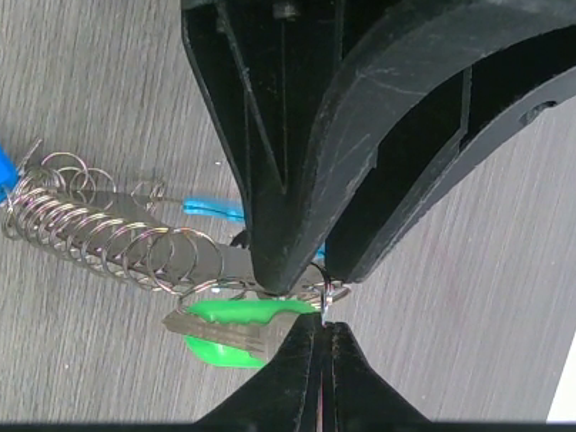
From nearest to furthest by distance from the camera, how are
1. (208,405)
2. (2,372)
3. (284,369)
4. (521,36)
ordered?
1. (521,36)
2. (284,369)
3. (2,372)
4. (208,405)

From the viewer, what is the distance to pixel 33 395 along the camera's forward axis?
0.309 m

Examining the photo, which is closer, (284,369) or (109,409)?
(284,369)

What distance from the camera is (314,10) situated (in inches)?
4.51

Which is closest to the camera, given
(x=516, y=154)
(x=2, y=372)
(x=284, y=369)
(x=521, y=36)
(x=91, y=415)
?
(x=521, y=36)

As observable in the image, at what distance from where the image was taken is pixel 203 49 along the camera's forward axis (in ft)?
0.473

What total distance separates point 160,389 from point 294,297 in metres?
0.226

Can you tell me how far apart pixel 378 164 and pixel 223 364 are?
0.075 m

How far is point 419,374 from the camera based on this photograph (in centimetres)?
49.6

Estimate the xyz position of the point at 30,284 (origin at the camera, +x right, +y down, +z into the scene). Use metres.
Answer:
(-0.133, 0.036, 0.297)

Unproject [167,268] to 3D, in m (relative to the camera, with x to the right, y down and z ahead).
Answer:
(-0.038, 0.017, 0.178)

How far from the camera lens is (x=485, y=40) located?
78 millimetres

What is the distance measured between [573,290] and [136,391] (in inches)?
20.19

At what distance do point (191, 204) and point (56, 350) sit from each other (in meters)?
0.110

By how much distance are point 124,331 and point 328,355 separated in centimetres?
24.8

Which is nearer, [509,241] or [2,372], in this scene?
[2,372]

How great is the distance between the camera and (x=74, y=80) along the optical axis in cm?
29.0

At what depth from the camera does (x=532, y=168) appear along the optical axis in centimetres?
52.2

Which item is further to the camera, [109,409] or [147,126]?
[109,409]

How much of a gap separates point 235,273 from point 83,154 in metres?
0.160

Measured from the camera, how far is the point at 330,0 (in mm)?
106

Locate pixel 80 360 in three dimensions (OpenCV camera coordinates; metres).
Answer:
(-0.117, 0.082, 0.320)

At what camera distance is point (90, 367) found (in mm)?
324
